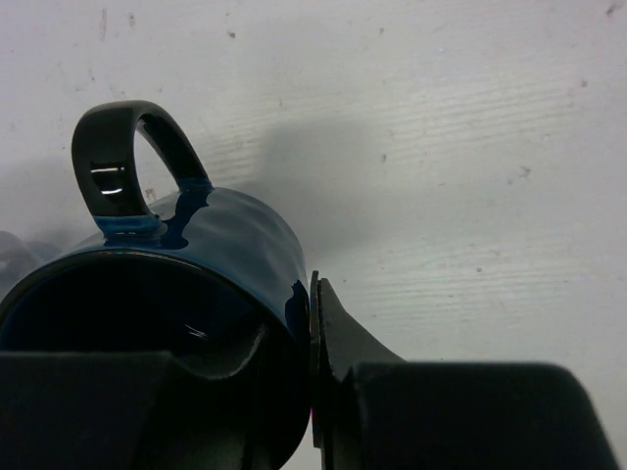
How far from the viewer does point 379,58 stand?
19.2cm

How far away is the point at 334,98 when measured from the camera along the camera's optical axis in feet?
0.649

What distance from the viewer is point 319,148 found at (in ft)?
0.670

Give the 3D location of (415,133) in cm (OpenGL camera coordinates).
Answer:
(5.0, 5.4, -19.8)

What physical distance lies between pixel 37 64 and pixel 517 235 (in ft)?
0.914

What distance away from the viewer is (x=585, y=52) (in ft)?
0.599

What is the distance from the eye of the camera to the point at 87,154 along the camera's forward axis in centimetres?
9.1

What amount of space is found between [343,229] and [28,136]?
0.189 meters

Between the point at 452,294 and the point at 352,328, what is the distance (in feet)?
0.448

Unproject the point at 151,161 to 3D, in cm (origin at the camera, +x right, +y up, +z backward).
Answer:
(-9.5, 4.3, -21.4)

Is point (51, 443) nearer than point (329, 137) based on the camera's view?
Yes

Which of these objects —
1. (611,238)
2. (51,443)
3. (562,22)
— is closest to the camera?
(51,443)

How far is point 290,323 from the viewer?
4.01 inches

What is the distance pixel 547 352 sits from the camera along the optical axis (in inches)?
8.61

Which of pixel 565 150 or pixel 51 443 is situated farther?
pixel 565 150

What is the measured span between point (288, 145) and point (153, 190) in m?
0.083

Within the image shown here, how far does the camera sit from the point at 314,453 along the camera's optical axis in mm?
249

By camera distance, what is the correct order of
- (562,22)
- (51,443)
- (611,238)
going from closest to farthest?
(51,443), (562,22), (611,238)

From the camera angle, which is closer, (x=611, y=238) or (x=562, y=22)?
(x=562, y=22)

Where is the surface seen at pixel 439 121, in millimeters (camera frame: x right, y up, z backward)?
(62, 60, -196)

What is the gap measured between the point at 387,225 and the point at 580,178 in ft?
0.334

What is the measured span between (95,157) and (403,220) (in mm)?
155

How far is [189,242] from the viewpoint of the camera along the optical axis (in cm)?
10.0
